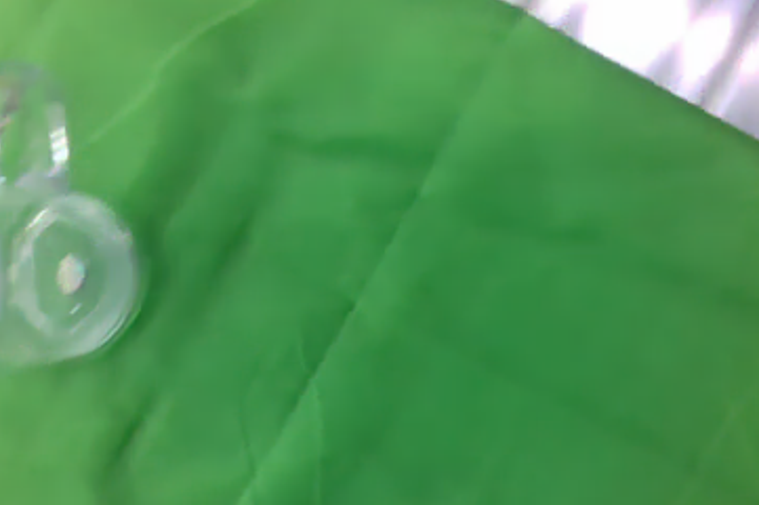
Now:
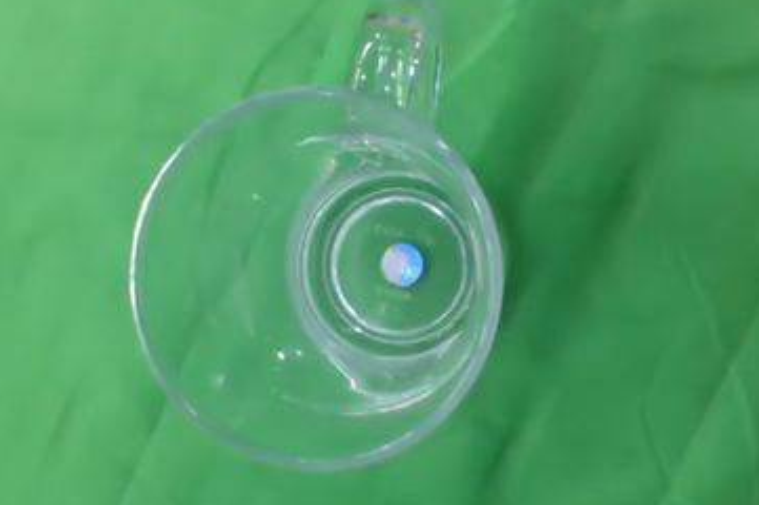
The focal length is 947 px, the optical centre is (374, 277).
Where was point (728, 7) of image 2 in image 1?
[328, 93]
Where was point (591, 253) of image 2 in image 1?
[212, 280]
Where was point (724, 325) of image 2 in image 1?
[307, 348]
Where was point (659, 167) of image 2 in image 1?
[268, 216]
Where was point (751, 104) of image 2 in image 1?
[340, 173]
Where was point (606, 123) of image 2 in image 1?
[231, 175]
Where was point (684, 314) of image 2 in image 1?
[278, 336]
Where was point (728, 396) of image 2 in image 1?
[306, 405]
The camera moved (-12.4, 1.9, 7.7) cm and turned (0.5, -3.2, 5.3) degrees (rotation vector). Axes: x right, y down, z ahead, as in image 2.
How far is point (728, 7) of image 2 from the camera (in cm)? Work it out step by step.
Same point in image 1: (328, 93)
Lens distortion: small
Corrected for the turn = (328, 93) rotated by (-0.5, 3.2, -5.3) degrees = (365, 104)
Disparity in x = 365 - 728 = -363 px
Pixels from centre = 365 - 374 = -9 px
Depth = (focal length * move right - pixels from centre * move ahead) / disparity = (947 * (-12.4) - (-9) * 7.7) / (-363) = (-11742.8 - (-69.3)) / (-363) = -11673.5 / (-363) = 32.2 cm
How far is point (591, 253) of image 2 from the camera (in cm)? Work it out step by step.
Same point in image 1: (212, 280)
Lens distortion: small
Corrected for the turn = (212, 280) rotated by (-0.5, 3.2, -5.3) degrees = (267, 301)
Disparity in x = 267 - 591 = -324 px
Pixels from centre = 267 - 374 = -107 px
Depth = (focal length * move right - pixels from centre * move ahead) / disparity = (947 * (-12.4) - (-107) * 7.7) / (-324) = (-11742.8 - (-823.9)) / (-324) = -10918.9 / (-324) = 33.7 cm
